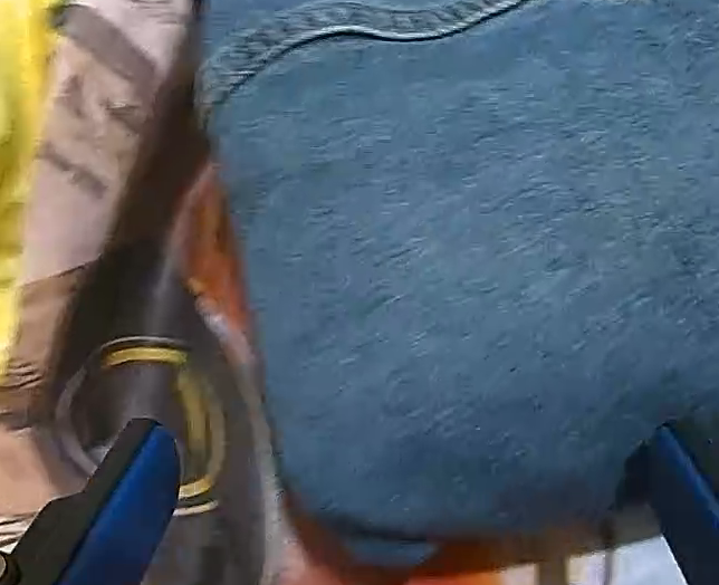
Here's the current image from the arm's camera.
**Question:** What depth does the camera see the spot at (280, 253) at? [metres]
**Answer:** 0.152 m

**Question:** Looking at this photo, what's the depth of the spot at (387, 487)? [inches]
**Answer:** 5.0 in

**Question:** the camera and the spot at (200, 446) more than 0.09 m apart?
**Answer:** yep

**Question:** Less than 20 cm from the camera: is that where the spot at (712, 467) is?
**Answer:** yep

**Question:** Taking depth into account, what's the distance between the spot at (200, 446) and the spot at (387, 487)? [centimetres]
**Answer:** 10.8 cm

